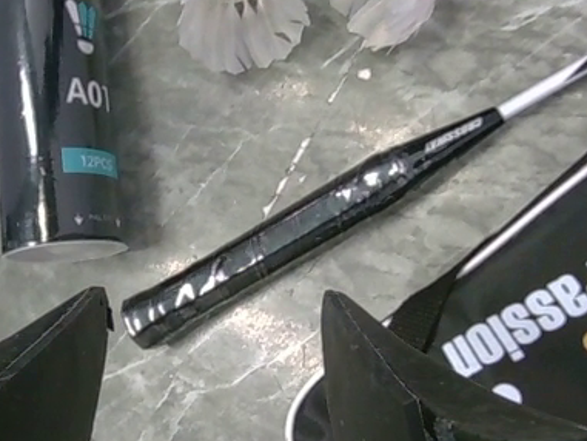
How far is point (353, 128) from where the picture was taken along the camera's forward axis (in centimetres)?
31.1

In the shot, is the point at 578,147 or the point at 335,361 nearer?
the point at 335,361

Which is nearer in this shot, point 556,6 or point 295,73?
point 556,6

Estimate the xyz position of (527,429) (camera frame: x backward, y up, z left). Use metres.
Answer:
(-0.070, -0.023, -0.026)

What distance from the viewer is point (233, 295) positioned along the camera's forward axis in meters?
0.30

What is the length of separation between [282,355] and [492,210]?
0.12m

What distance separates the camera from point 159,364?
33.0 centimetres

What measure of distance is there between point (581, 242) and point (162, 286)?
192 millimetres

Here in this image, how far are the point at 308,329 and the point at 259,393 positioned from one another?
0.141 feet

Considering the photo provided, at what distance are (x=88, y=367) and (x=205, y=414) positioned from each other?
20.6 centimetres

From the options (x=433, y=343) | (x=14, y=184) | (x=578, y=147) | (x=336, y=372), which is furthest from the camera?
(x=14, y=184)

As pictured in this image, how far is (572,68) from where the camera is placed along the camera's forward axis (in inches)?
10.66

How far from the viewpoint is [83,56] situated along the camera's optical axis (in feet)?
1.04

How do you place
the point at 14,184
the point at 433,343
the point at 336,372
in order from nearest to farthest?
the point at 336,372 → the point at 433,343 → the point at 14,184

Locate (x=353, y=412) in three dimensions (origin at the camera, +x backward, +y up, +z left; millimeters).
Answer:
(-109, -34, -10)

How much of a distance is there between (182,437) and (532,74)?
0.824 ft

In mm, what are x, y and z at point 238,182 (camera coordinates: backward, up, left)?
(-327, 20, 31)

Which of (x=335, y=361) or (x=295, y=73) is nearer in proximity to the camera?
(x=335, y=361)

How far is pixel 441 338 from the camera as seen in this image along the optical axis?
25.1 cm

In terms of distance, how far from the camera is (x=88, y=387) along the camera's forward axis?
0.413ft

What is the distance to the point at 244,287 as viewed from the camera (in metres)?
0.30

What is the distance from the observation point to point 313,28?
324mm
